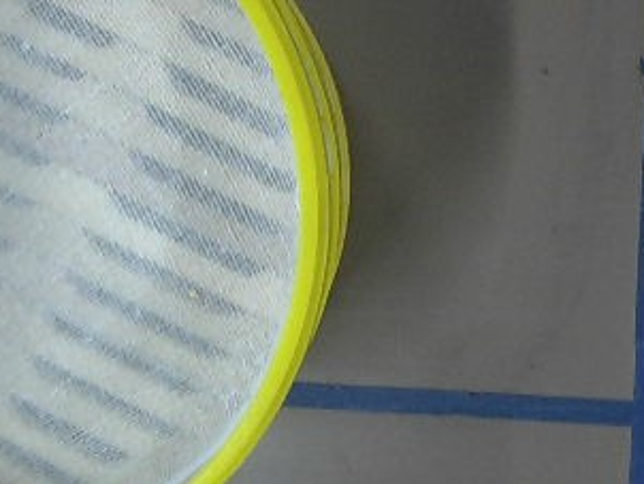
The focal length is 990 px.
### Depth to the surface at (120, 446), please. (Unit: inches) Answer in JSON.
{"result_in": 11.6}

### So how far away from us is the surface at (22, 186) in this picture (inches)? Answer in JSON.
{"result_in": 11.4}

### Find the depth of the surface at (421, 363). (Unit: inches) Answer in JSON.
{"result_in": 14.8}

